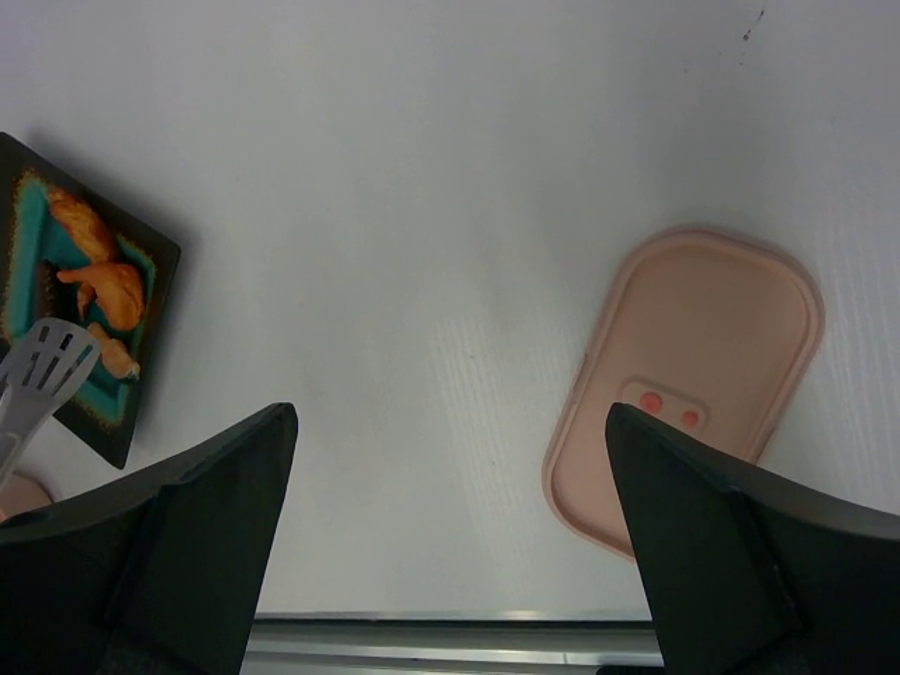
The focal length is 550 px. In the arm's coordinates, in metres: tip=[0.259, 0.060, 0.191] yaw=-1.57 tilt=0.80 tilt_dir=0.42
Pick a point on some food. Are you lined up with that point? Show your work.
Food: at (117, 284)
Going straight down, the gripper lands at: (577, 332)
Error right in the picture ≈ -0.328 m
Error up in the picture ≈ 0.026 m
Picture right, in the arm's axes = (cos(yaw), sin(yaw)) = (cos(-1.57), sin(-1.57)) = (0.001, -1.000)
Picture up, in the arm's axes = (-sin(yaw), cos(yaw)) = (1.000, 0.001)
Move = error right * picture right + error up * picture up = -0.328 * (0.001, -1.000) + 0.026 * (1.000, 0.001) = (0.026, 0.328) m
Goal = tip + move = (0.259, 0.060) + (0.026, 0.328) = (0.285, 0.388) m
Distance to move = sqrt(0.026^2 + 0.328^2) = 0.329 m
Lined up (within 0.02 m)? 0.329 >= 0.02, so no
